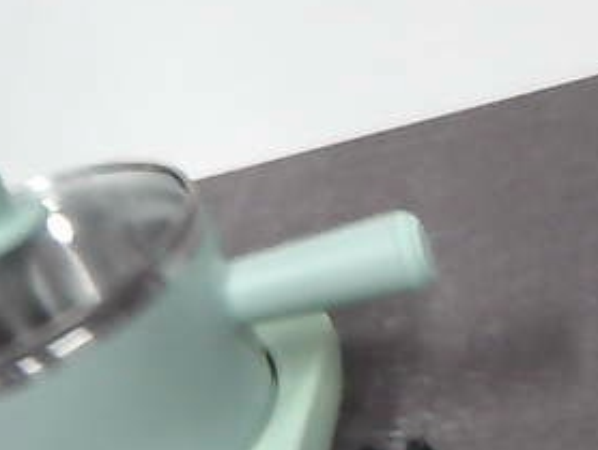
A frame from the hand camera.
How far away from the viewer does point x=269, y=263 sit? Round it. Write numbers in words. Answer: Thirty-eight centimetres.
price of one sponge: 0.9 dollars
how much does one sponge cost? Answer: 0.9 dollars
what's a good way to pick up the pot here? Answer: hold it by the side handle
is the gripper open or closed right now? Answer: can't tell, no clear view of it
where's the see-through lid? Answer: it's on top of the mint green pot.
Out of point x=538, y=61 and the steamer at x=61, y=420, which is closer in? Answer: The steamer at x=61, y=420.
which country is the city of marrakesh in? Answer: marrakesh is in morocco.
